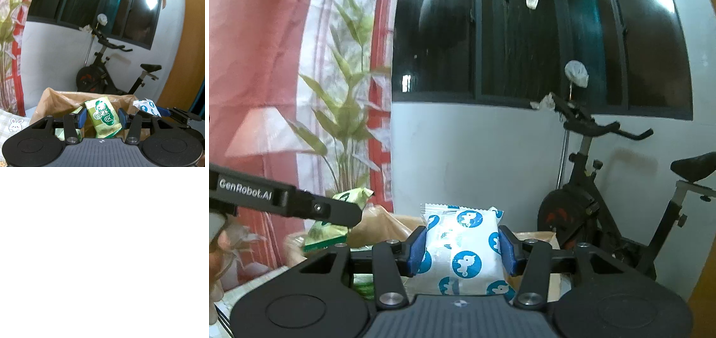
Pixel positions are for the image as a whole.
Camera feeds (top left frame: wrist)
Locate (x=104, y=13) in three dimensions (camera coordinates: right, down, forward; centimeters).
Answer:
(3.8, -121.7, 147.7)

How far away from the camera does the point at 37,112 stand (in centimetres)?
16.5

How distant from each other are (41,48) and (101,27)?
1.027 metres

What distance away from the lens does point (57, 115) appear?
0.279 metres

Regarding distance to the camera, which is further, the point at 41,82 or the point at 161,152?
the point at 41,82

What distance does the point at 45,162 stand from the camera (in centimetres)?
3.5

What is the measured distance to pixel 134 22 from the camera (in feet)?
4.121

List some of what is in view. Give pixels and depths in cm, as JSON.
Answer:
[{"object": "green packet", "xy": [104, 118], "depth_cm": 13.8}, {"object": "open box", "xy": [55, 101], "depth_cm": 26.7}, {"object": "bike", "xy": [104, 77], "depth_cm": 123.5}]

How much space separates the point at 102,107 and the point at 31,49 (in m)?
0.990

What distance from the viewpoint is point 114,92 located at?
1.136 m

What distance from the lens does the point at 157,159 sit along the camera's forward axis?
0.037 m

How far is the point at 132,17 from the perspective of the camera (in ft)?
4.119

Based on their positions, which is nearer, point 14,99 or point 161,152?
point 161,152

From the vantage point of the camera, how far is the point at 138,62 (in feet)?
4.106

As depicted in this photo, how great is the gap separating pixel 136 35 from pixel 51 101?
1400 mm

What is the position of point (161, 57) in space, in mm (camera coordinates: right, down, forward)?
(724, -325, 1088)

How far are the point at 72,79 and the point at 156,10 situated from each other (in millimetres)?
1621
